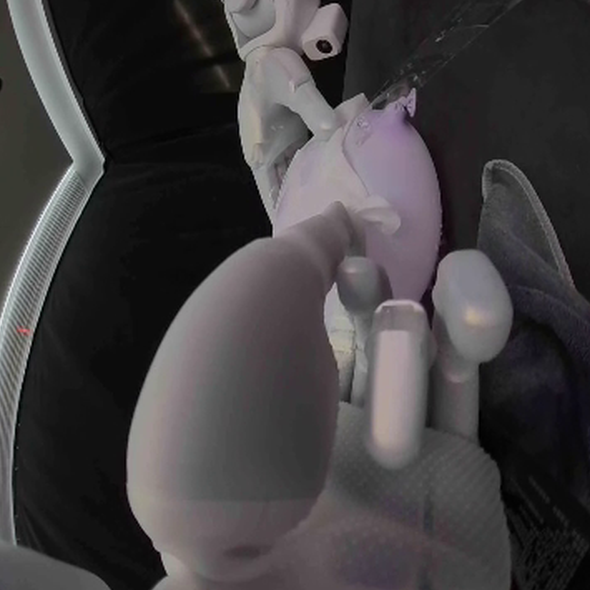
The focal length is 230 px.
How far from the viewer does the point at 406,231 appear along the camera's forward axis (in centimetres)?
12.8

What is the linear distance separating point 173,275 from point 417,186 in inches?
36.75

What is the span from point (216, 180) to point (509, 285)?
110.9 centimetres

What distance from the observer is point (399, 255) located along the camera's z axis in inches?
5.21

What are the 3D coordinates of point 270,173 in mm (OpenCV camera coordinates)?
(-28, -107, 236)

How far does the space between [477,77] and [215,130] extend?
1288 mm

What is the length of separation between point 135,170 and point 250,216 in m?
0.838

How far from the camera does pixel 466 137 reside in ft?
0.413

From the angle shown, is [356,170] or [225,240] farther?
[225,240]

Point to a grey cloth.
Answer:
(569, 344)

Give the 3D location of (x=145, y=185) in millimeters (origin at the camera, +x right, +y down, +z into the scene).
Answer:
(-816, -473, 1025)

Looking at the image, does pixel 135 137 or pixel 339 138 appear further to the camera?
pixel 135 137

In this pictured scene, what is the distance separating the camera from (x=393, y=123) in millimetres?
126

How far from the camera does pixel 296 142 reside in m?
0.239

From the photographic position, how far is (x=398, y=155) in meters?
0.125

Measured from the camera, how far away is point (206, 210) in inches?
37.11

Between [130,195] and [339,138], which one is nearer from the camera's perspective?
[339,138]

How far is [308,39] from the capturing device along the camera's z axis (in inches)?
6.85
